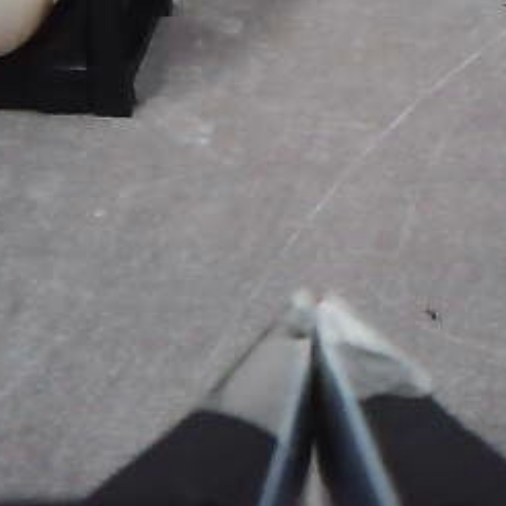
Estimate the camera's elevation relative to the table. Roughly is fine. The camera is 215 millimetres above the table.
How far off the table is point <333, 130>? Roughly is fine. Measured up from the table, point <333, 130> is at 0 millimetres.
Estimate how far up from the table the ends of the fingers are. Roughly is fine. The fingertips are 120 millimetres off the table.
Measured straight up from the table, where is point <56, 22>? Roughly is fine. Measured up from the table, point <56, 22> is at 39 millimetres.
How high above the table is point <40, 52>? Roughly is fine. Point <40, 52> is 26 millimetres above the table.
